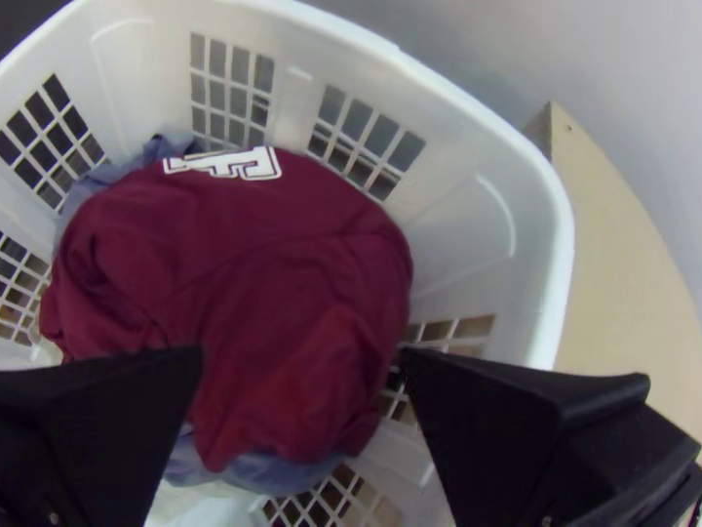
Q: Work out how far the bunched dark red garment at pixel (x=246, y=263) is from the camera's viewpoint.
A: 215 mm
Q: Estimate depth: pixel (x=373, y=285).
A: 236 mm
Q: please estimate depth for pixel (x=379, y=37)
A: 178 mm
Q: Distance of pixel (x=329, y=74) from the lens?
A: 200 mm
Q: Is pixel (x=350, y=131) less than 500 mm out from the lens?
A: yes
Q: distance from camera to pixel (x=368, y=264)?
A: 238 mm
